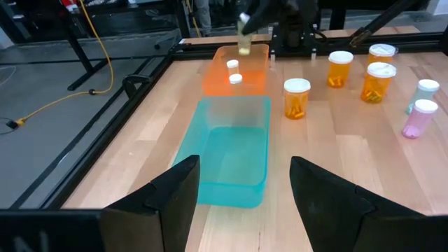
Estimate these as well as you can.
* **sideways alignment to the teal bin at (x=226, y=137):** 1.1 centimetres left
* **fingertip distance (the pink-tinted bottle):** 36.2 centimetres
* **tool tip to the teal bin at (x=226, y=137) along axis:** 29.8 centimetres
* **the orange bin at (x=217, y=86) offset left or right of the fingertips:** 2.9 centimetres left
* **remaining fingertip advance to the orange bin at (x=217, y=86):** 35.6 centimetres
